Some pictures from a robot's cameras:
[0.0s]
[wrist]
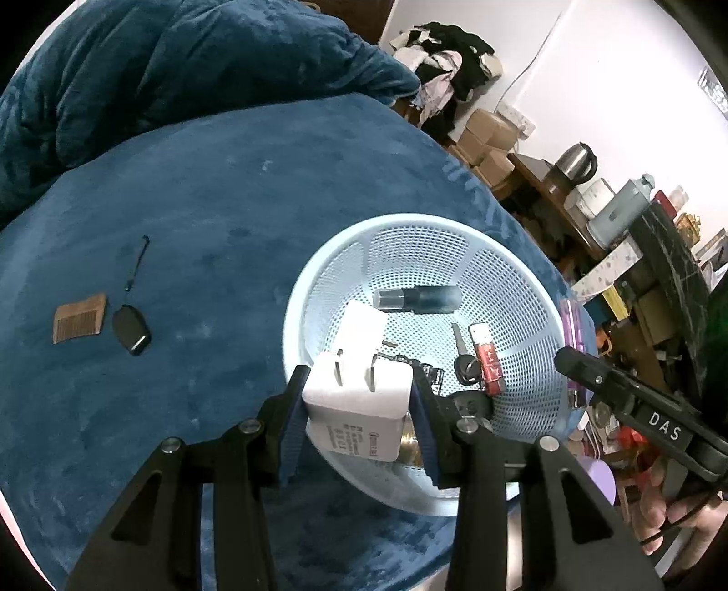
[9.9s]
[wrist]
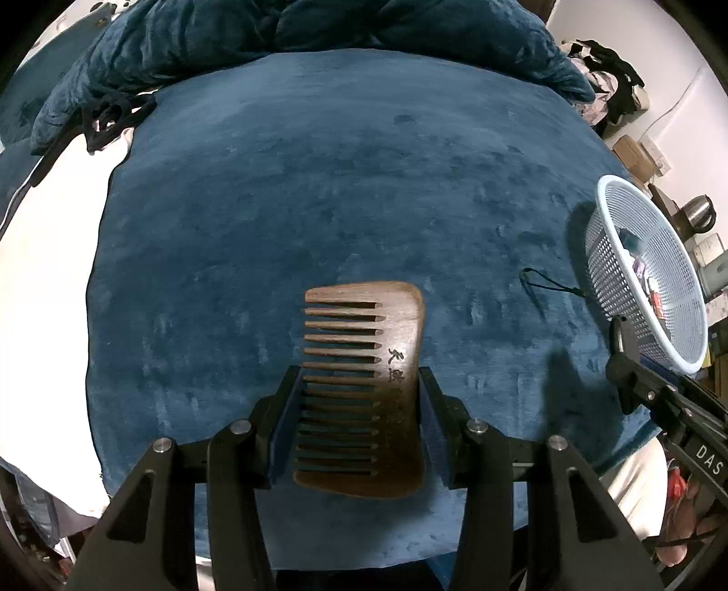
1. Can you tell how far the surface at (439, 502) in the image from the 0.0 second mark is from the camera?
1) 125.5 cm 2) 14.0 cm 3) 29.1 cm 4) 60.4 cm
2
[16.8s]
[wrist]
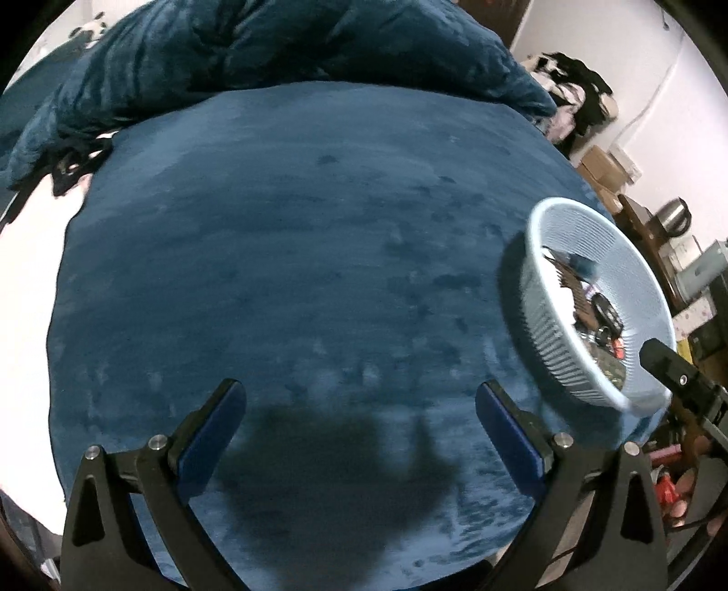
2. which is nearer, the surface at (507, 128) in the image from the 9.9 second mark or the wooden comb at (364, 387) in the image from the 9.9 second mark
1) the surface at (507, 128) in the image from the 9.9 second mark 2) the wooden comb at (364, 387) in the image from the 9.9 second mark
2
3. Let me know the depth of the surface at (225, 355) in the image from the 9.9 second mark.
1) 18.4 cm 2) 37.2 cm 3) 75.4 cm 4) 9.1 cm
1
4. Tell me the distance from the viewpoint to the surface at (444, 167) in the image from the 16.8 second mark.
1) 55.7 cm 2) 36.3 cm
2
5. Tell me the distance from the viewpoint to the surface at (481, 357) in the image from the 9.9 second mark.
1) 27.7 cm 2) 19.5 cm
2
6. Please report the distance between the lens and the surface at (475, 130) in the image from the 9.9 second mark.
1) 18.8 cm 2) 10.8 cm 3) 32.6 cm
3
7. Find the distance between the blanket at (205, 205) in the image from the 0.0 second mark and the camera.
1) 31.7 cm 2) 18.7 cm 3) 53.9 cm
1
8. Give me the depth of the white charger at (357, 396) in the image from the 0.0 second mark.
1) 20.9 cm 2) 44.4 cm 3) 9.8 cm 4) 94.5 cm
3
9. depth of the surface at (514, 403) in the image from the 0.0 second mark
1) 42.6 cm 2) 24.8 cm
2
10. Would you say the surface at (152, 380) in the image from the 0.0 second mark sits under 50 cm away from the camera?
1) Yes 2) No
1
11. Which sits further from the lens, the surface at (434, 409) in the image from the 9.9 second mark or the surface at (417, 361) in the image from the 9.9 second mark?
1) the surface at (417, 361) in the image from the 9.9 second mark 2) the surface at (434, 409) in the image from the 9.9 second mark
1
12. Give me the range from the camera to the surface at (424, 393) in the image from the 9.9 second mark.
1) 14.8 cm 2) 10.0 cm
2
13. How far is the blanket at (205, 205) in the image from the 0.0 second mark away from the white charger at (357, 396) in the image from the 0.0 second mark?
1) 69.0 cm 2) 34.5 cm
2
